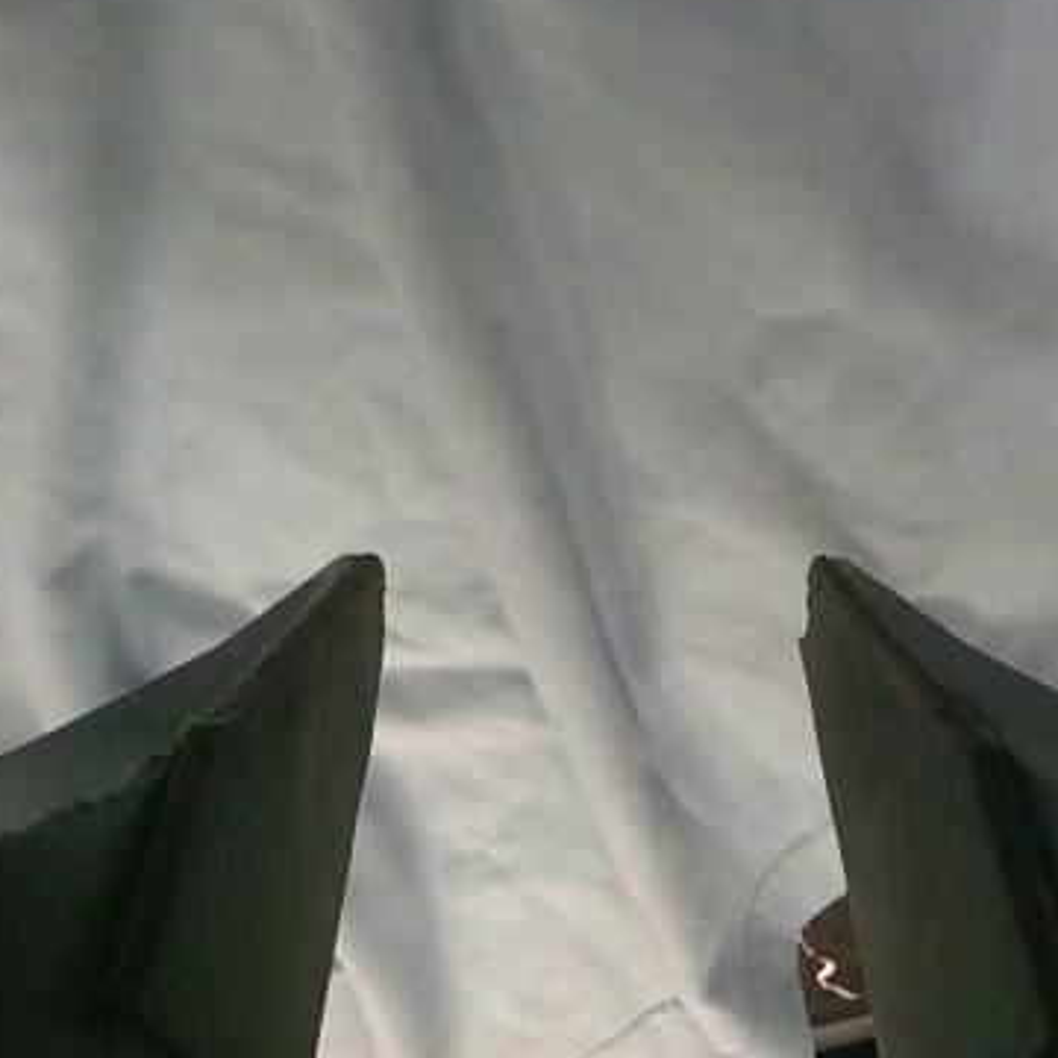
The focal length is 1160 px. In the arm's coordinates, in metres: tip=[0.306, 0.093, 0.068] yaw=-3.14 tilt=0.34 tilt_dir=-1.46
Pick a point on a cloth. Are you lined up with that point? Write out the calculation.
Cloth: at (601, 174)
Going straight down, the gripper lands at: (605, 376)
Offset right in the picture ≈ -0.001 m
Offset up in the picture ≈ 0.036 m
Picture right, in the arm's axes = (cos(yaw), sin(yaw)) = (cos(-3.14), sin(-3.14)) = (-1.000, -0.002)
Picture up, in the arm's axes = (-sin(yaw), cos(yaw)) = (0.002, -1.000)
Move = offset right · picture right + offset up · picture up = -0.001 · (-1.000, -0.002) + 0.036 · (0.002, -1.000) = (0.001, -0.036) m
New position = tip + move = (0.306, 0.093) + (0.001, -0.036) = (0.307, 0.057) m
Length of the move = √(0.001² + (-0.036)²) = 0.036 m
Lined up (within 0.02 m)? 0.036 ≥ 0.02, so no
